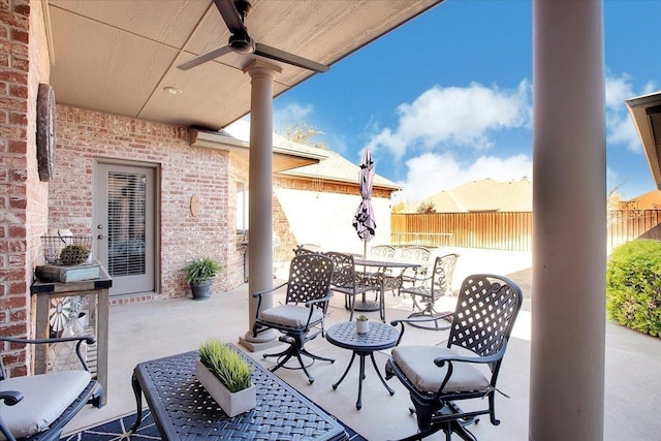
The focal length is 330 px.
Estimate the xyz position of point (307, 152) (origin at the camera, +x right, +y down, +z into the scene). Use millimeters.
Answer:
(-499, -1463, 7047)

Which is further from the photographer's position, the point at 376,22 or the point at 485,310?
the point at 376,22

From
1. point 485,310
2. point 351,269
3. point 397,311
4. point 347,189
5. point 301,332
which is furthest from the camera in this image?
point 347,189

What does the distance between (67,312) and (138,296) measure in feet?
7.98

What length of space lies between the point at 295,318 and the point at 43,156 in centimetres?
249

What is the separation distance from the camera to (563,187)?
57.7 inches

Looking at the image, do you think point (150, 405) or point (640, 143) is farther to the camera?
point (640, 143)

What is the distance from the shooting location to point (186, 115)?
538cm

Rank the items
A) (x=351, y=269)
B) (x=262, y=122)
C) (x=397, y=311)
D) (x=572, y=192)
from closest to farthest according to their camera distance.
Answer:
(x=572, y=192)
(x=262, y=122)
(x=351, y=269)
(x=397, y=311)

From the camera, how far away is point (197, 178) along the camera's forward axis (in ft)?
20.3

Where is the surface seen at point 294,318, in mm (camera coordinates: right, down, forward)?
(-320, 880, 2945)

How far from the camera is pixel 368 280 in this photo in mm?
5375

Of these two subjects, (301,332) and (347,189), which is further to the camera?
(347,189)

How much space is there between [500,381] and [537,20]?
9.18 ft

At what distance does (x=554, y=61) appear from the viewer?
1.49m

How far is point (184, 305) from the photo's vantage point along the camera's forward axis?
17.9 ft

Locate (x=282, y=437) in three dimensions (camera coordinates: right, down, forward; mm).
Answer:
(-209, 943, 1428)

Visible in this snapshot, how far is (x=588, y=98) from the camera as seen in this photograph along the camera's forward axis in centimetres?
144

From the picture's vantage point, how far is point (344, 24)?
2.96 meters

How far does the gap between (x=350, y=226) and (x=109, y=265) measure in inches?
295

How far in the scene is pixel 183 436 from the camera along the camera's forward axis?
4.65 feet

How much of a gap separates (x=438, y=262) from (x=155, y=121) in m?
5.21

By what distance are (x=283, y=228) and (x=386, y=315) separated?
5.30 m
